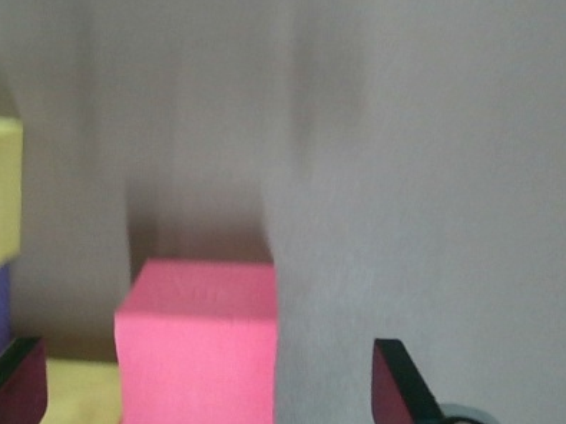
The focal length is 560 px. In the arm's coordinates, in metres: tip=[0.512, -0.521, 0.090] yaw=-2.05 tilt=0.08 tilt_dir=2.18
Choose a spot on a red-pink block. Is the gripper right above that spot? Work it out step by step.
Red-pink block: at (197, 323)
Going straight down, the gripper lands at: (219, 315)
Gap right in the image ≈ -0.008 m
Gap up in the image ≈ 0.000 m
Image right, in the arm's axes = (cos(yaw), sin(yaw)) = (cos(-2.05), sin(-2.05)) = (-0.461, -0.887)
Image up, in the arm's axes = (-sin(yaw), cos(yaw)) = (0.887, -0.461)
Move = gap right × image right + gap up × image up = -0.008 × (-0.461, -0.887) + 0.000 × (0.887, -0.461) = (0.004, 0.007) m
Target = tip + move = (0.512, -0.521) + (0.004, 0.007) = (0.516, -0.514) m
Length of the move = √(0.004² + 0.007²) = 0.008 m
Lined up (within 0.02 m)? 0.008 < 0.02, so yes
